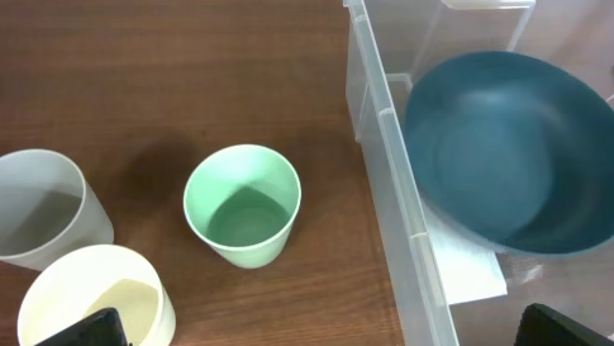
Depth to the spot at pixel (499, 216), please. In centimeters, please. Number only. 36.4
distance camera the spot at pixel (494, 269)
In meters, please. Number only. 0.342
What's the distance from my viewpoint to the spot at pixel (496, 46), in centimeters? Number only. 40.9
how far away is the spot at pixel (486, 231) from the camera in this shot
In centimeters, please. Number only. 35.6
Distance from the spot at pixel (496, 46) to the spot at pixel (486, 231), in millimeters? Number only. 191
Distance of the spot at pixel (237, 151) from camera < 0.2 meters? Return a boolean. false
